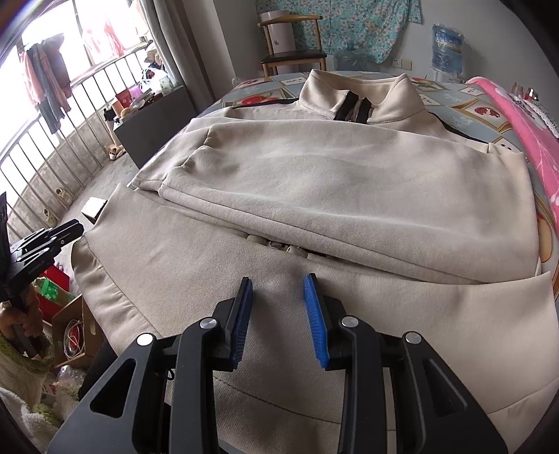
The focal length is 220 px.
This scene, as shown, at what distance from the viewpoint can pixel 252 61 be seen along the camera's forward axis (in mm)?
1349

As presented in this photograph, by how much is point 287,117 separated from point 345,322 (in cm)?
28.2

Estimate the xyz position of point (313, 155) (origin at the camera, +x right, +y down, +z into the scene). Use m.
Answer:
(0.035, -0.073, 0.196)

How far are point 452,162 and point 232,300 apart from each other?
0.215m

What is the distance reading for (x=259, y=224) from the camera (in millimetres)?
145

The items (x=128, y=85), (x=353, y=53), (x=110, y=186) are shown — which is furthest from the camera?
(x=128, y=85)

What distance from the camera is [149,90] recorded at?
1.041 meters

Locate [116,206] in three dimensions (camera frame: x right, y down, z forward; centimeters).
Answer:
(-19.4, -3.0, 20.7)

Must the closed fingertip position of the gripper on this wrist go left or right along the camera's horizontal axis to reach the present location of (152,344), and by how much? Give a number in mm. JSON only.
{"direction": "left", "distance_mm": 48}

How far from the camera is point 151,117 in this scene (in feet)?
3.554

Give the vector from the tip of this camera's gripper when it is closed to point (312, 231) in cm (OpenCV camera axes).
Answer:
(2.0, -3.7, 0.2)

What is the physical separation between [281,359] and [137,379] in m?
0.075

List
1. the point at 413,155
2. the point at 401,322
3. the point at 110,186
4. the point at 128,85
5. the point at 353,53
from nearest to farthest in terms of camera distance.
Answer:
the point at 401,322 < the point at 413,155 < the point at 353,53 < the point at 110,186 < the point at 128,85

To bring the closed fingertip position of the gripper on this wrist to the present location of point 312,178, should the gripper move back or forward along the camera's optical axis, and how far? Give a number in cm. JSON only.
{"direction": "forward", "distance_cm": 4.8}

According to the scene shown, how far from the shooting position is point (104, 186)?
1375 mm

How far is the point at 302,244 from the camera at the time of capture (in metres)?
0.136

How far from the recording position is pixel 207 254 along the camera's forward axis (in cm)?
14.9

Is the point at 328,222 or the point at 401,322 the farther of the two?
the point at 328,222

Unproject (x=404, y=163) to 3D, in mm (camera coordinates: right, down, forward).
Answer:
(119, -63, 168)

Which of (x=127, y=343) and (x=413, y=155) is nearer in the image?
(x=127, y=343)

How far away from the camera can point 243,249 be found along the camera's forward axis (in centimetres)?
14.7

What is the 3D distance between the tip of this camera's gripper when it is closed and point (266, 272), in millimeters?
14

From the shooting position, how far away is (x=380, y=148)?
18.5 centimetres

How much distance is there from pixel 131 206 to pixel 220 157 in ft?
0.382

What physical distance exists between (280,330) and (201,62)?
1.907 metres

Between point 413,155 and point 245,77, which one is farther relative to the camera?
point 245,77

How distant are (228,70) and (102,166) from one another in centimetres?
163.7
